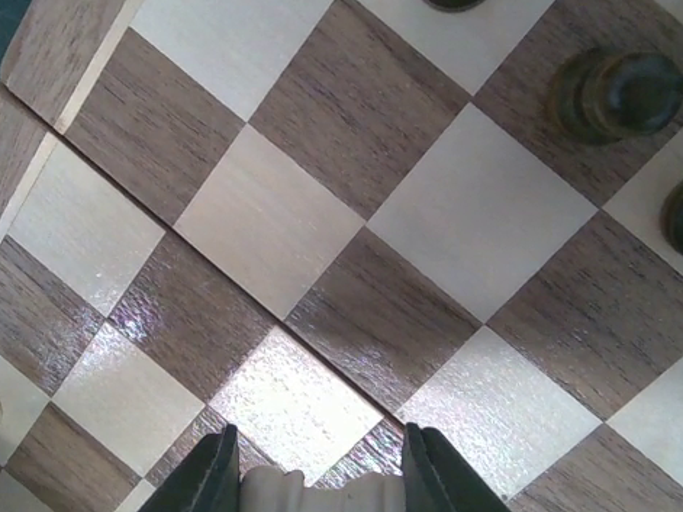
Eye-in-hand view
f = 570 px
| more distant of the surface at (x=460, y=498) / the surface at (x=628, y=145) | The surface at (x=628, y=145) |
| range to the surface at (x=192, y=192) | 11.6 centimetres |
| the surface at (x=460, y=498) / the surface at (x=628, y=145) distance | 6.9 centimetres |
| the surface at (x=26, y=34) to the surface at (x=358, y=81) dist | 7.1 centimetres |
| the surface at (x=157, y=373) camera depth | 12.9 centimetres |
